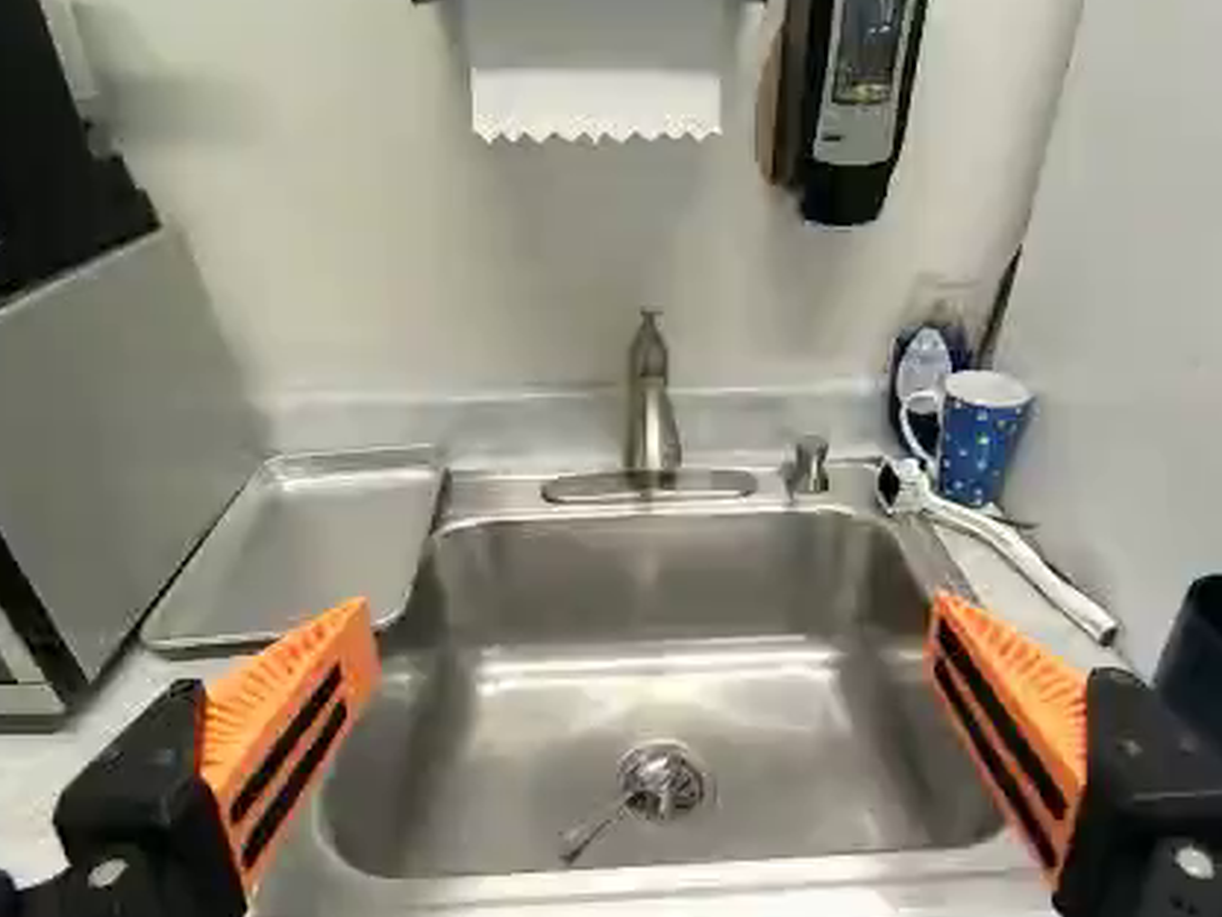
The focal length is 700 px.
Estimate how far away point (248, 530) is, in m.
0.78
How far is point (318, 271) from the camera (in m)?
0.81
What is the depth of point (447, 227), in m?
0.79
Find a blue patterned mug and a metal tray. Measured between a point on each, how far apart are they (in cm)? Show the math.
Blue patterned mug: at (985, 404), depth ≈ 74.0 cm
Metal tray: at (327, 530), depth ≈ 80.6 cm
Gap in the image plane ≈ 73.9 cm
Depth gap = 80.6 - 74.0 = 6.6 cm
Straight-line distance = √(gap in the image plane² + depth gap²) = √(73.9² + 6.6²) = 74.2 cm
